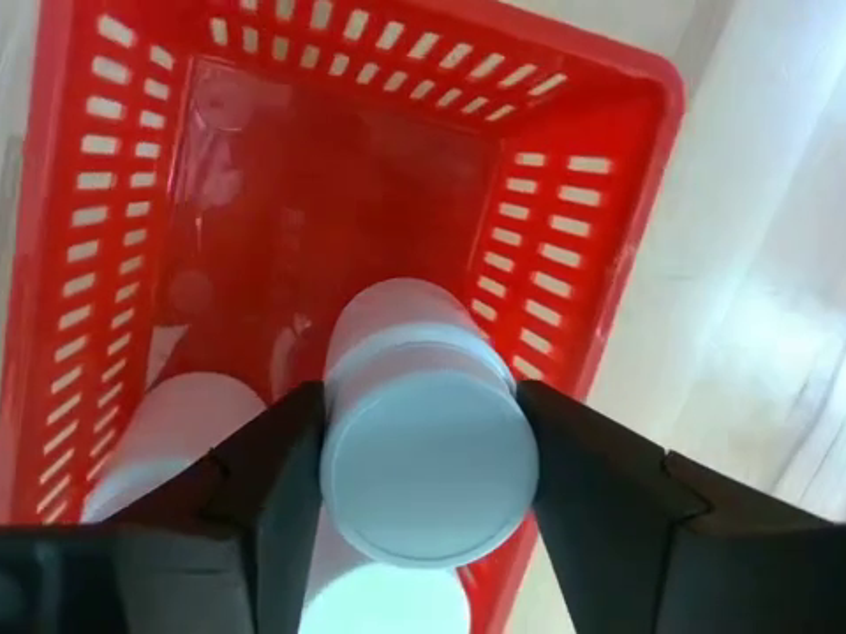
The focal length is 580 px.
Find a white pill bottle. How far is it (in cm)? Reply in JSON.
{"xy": [425, 462], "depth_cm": 8.7}
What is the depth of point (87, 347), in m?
0.14
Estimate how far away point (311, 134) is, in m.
0.15
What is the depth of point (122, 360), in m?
0.15
